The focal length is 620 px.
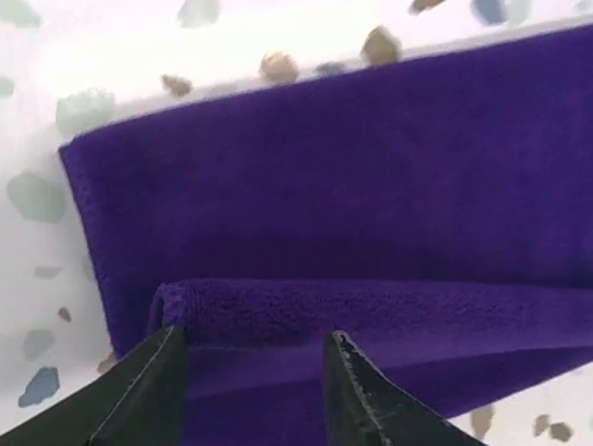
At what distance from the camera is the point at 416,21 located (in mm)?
229

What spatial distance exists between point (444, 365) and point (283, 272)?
79mm

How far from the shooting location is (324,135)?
0.712 ft

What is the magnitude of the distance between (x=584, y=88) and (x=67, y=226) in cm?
20.2

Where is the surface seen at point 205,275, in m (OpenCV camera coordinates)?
(-0.031, 0.018, 0.207)

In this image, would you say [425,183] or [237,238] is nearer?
[237,238]

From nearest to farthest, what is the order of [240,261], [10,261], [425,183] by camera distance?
[10,261], [240,261], [425,183]

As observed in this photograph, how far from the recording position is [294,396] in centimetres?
22.3

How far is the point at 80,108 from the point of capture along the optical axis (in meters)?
0.193

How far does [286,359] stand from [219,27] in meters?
0.114

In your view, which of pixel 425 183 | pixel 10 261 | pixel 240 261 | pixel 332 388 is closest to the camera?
pixel 332 388

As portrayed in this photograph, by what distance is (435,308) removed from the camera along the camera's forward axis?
21.5cm

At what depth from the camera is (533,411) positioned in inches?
10.68

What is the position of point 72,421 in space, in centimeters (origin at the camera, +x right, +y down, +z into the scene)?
(-3.3, 2.9, 8.8)

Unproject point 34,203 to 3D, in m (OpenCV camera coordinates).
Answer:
(-0.082, -0.006, 0.192)

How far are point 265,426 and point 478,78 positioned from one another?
151 millimetres

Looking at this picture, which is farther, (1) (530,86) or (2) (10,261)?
(1) (530,86)

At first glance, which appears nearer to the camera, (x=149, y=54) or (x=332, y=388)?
(x=332, y=388)

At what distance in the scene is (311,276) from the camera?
0.221 m

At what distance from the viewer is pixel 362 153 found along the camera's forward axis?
0.222m

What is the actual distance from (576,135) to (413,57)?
7.7cm

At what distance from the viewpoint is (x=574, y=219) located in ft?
0.833

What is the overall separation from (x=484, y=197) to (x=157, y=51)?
13.2cm
